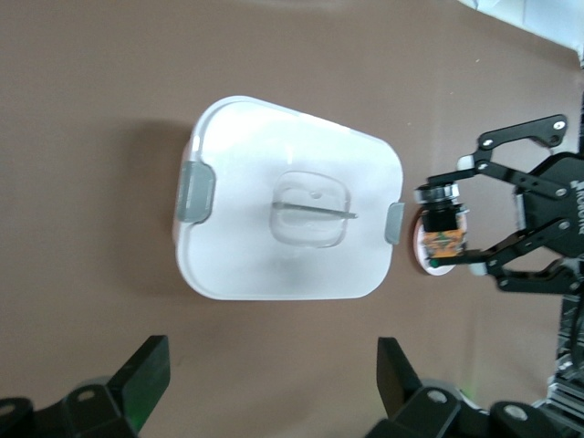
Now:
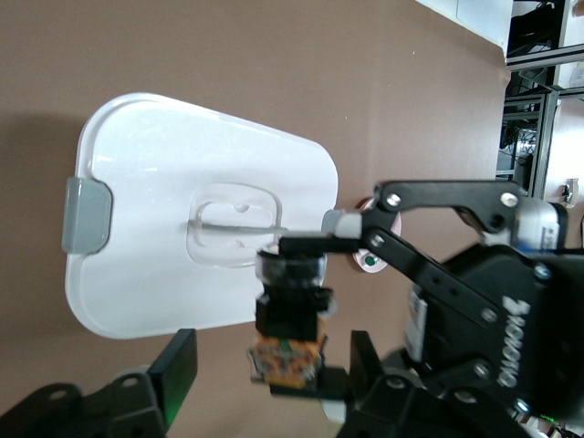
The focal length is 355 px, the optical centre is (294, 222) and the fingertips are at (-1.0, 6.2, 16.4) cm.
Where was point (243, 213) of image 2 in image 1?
[317, 199]
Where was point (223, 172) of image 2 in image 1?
[301, 163]
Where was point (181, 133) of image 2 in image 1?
[268, 128]
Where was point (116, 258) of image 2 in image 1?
[216, 229]
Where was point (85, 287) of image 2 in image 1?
[192, 252]
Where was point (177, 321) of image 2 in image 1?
[262, 289]
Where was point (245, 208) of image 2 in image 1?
[318, 195]
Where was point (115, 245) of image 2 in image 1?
[215, 217]
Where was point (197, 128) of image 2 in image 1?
[281, 124]
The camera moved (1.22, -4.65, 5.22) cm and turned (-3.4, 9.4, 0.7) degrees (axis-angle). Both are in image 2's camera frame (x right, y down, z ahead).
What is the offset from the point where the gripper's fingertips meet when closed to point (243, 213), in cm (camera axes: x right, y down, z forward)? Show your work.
Same point in image 1: (317, 199)
Lens distortion: small
Corrected for the turn = (317, 199) rotated by (3.4, -9.4, -0.7) degrees = (258, 178)
Disparity in y = 178 − 213 = -35 px
Pixels from centre = 178 − 222 = -44 px
Depth = (focal length × move down − pixels from centre × move ahead) / disparity = (355 × (-4.65) − (-44) × 5.22) / (-35) = (-1650.75 − (-229.68)) / (-35) = -1421.07 / (-35) = 40.6 cm
Right of the camera = (x − centre x) × depth / focal length = (243 − 294) × 40.6 / 355 = -5.8 cm
Down from the camera = (y − centre y) × depth / focal length = (213 − 222) × 40.6 / 355 = -1.0 cm
From the fingertips = (right, down, depth) − fingertips = (-5.8, -1.0, 40.6) − (-1.0, 6.2, 16.4) = (-4.8, -7.2, 24.2) cm
Would closing now pinch that exact spot? no
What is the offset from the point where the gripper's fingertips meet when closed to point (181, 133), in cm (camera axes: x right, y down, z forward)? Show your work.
Same point in image 1: (268, 128)
Lens distortion: small
Corrected for the turn = (268, 128) rotated by (3.4, -9.4, -0.7) degrees = (206, 103)
Disparity in y = 103 − 133 = -30 px
Pixels from centre = 103 − 222 = -119 px
Depth = (focal length × move down − pixels from centre × move ahead) / disparity = (355 × (-4.65) − (-119) × 5.22) / (-30) = (-1650.75 − (-621.18)) / (-30) = -1029.57 / (-30) = 34.3 cm
Right of the camera ≈ -11.1 cm
Down from the camera ≈ -8.7 cm
From the fingertips = (right, down, depth) − fingertips = (-11.1, -8.7, 34.3) − (-1.0, 6.2, 16.4) = (-10.1, -14.9, 17.9) cm
Would closing now pinch that exact spot? no
